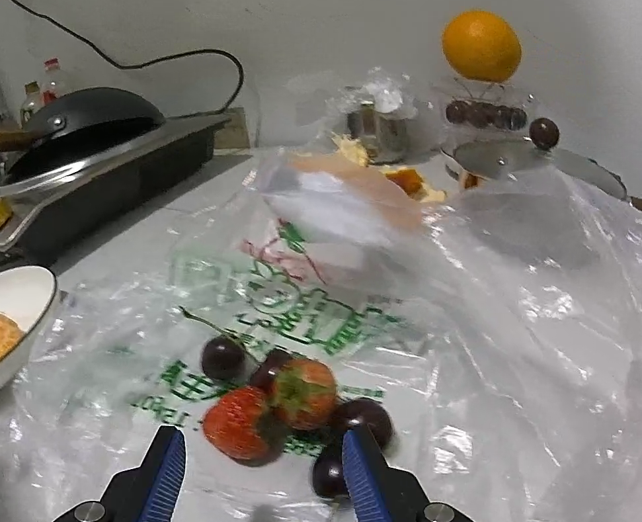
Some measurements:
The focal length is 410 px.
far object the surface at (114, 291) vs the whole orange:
whole orange
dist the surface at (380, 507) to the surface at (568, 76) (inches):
24.9
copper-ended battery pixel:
No copper-ended battery in this image.
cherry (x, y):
(329, 478)
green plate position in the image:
No green plate in view.
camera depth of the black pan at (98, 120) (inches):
20.5
